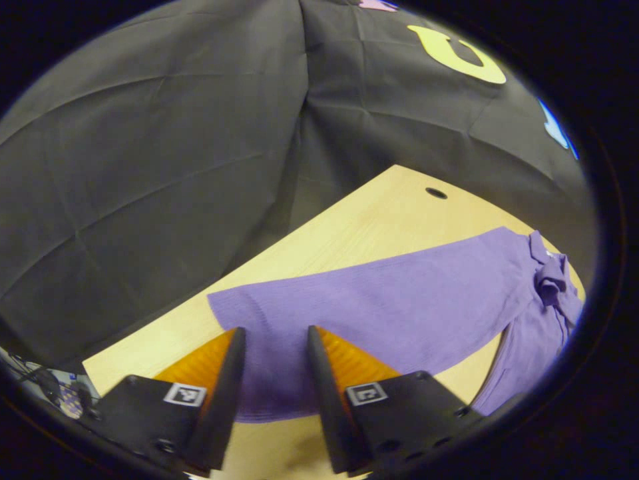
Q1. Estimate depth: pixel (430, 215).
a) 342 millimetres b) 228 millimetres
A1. a) 342 millimetres

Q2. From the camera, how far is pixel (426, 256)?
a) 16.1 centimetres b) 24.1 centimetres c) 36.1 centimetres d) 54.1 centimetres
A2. b) 24.1 centimetres

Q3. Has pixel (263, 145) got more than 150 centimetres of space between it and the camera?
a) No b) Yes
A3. a) No

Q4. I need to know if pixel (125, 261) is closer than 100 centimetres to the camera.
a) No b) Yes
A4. b) Yes

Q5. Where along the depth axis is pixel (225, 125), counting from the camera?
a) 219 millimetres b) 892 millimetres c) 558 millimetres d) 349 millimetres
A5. c) 558 millimetres

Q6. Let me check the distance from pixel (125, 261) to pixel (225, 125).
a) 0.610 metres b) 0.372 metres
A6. a) 0.610 metres

